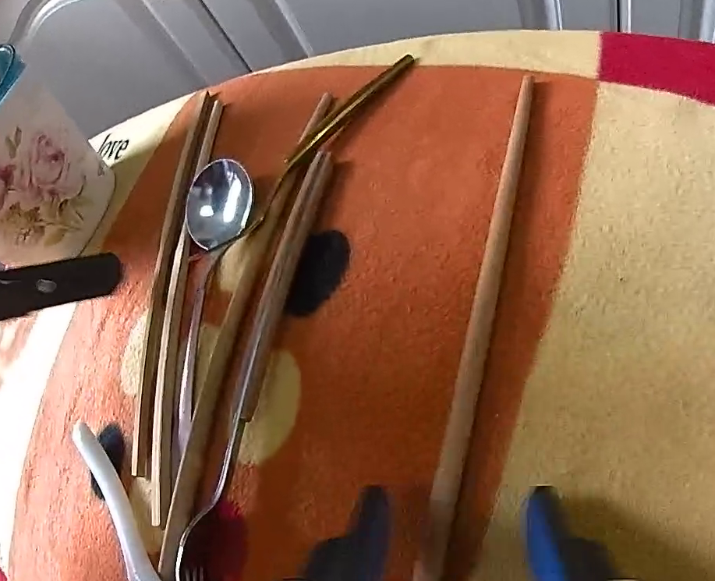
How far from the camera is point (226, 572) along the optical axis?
0.14 m

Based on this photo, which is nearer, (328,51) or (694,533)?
(694,533)

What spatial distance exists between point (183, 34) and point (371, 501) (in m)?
0.63

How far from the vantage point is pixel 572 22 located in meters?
0.41

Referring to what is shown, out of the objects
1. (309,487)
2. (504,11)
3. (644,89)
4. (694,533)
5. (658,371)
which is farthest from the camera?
(504,11)

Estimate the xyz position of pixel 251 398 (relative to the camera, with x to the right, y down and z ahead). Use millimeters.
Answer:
(-38, 36, 163)

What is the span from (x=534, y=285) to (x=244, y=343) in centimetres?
10.8

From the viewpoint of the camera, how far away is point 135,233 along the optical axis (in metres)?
0.26

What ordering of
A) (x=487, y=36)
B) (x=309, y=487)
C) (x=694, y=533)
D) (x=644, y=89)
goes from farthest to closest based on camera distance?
(x=487, y=36) > (x=644, y=89) > (x=309, y=487) > (x=694, y=533)

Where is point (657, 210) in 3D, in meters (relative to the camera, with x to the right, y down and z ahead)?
(0.099, -0.031, 0.139)

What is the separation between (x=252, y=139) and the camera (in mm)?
246

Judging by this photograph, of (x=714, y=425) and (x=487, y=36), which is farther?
(x=487, y=36)

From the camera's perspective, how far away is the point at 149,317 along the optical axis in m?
0.21

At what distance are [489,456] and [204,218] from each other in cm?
15.5

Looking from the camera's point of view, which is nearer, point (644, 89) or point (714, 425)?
point (714, 425)

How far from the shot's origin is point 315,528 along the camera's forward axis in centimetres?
13.7

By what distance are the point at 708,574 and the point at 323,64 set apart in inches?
11.54

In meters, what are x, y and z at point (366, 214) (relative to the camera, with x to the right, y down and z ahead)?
(0.003, -0.029, 0.186)

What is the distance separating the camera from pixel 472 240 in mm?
162

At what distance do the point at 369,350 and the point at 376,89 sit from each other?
132mm

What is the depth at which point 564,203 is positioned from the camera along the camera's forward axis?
15.4 centimetres

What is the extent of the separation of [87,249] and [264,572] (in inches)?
9.40

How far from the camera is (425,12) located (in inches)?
17.94
